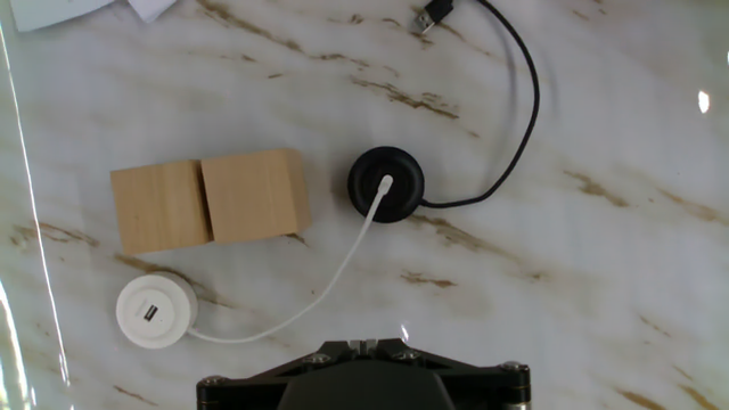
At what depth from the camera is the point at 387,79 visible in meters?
0.40

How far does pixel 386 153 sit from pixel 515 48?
129mm

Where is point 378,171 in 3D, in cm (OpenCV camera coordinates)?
(0.8, -3.1, 39.0)

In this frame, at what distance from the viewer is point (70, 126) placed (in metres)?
0.42

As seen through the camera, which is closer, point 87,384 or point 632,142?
point 632,142

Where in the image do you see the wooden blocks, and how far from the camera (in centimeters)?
[210,202], 36.0 centimeters

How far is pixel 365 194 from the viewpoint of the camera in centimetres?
39.1

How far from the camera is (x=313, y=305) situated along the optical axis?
422 mm

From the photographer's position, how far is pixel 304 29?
1.324 ft

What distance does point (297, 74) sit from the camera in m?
0.41

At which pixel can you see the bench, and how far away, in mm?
(594,262), 408 mm

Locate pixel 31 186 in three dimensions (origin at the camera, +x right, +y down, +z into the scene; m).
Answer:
(-0.277, -0.021, 0.423)

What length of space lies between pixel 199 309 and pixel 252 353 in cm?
5.7

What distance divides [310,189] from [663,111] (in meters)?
0.28

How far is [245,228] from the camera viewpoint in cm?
36.1

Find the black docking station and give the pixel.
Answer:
(367, 173)

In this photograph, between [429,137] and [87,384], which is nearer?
[429,137]

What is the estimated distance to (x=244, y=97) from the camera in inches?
16.13

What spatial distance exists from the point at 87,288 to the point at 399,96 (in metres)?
0.30
